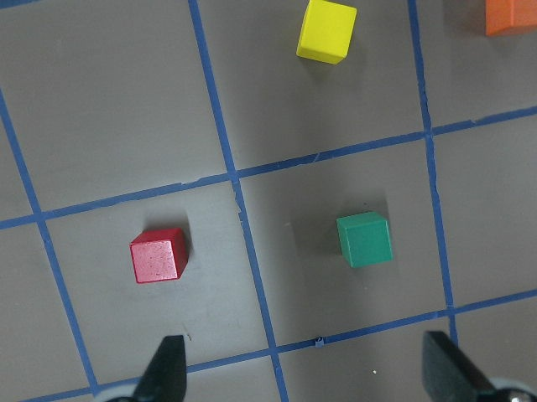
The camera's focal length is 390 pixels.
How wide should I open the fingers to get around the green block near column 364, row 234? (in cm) about 5.6 cm
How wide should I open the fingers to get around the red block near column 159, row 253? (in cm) about 6.5 cm
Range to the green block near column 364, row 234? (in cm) about 44.5 cm
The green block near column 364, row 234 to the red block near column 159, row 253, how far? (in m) about 0.233 m
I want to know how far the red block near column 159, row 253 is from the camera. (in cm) about 43.7 cm
